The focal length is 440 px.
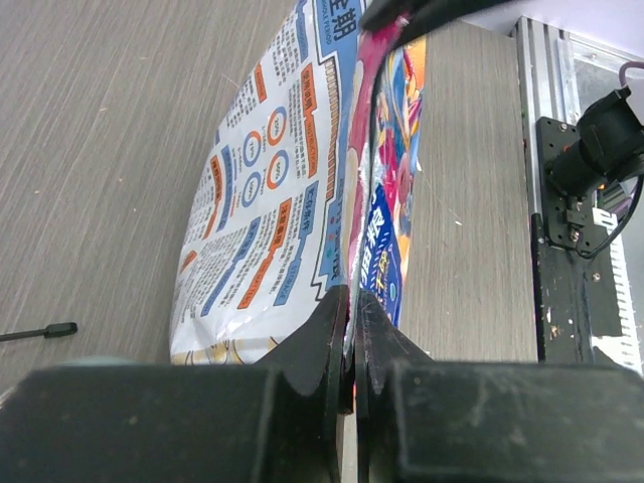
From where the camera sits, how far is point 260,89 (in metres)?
0.297

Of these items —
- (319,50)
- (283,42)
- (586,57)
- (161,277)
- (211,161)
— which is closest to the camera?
(319,50)

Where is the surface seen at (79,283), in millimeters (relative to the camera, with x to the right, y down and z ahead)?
(-211, 37, 397)

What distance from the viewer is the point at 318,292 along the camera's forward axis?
0.176 m

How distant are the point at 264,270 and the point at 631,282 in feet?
1.695

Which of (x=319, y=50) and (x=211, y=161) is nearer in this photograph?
(x=319, y=50)

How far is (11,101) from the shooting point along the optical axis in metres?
0.452

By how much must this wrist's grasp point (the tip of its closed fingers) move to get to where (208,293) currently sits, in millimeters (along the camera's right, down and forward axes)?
(-70, 10, 93)

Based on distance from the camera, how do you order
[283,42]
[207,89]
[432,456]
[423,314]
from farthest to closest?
[207,89] > [423,314] > [283,42] > [432,456]

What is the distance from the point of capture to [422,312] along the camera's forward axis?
1.470ft

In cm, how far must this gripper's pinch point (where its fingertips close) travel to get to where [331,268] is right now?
2.8

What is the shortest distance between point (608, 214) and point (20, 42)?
0.720 m

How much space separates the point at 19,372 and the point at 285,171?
285 millimetres

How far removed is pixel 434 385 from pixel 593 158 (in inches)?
21.49

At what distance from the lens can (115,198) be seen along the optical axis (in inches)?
17.05

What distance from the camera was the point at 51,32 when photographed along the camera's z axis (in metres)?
0.493

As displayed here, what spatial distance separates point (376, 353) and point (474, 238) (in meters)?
0.445

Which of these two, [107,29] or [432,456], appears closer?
[432,456]

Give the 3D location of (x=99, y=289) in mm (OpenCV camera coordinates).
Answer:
(-195, 42, 398)

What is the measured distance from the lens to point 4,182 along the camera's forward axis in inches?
16.50

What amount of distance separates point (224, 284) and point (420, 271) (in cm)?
28.0

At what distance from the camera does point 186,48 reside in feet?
1.712

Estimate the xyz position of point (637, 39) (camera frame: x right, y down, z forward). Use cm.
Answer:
(51.8, -33.2, 66.9)

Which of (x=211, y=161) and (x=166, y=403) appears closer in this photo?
(x=166, y=403)

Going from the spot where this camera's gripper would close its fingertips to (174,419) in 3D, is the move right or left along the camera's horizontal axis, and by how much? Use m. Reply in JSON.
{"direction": "left", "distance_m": 0.019}

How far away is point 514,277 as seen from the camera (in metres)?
0.488

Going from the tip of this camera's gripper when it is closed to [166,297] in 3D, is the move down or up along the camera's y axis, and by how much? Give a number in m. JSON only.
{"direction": "down", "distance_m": 0.032}
